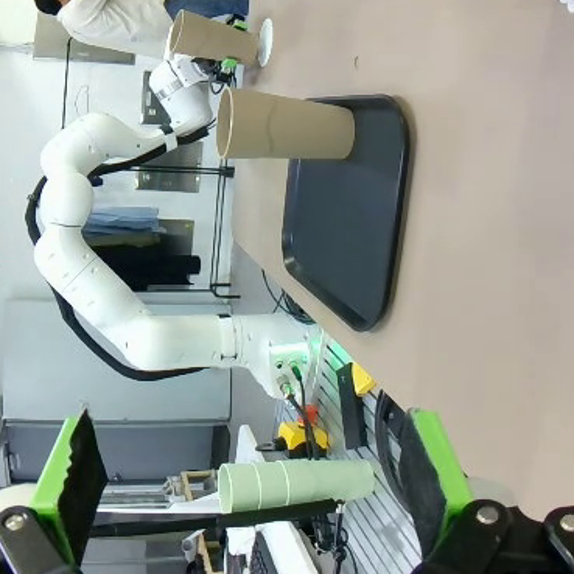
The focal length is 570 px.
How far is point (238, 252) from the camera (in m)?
4.50
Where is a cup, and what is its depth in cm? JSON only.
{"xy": [259, 125], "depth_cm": 62.4}
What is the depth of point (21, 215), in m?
4.14
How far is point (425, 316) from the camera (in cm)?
52.4
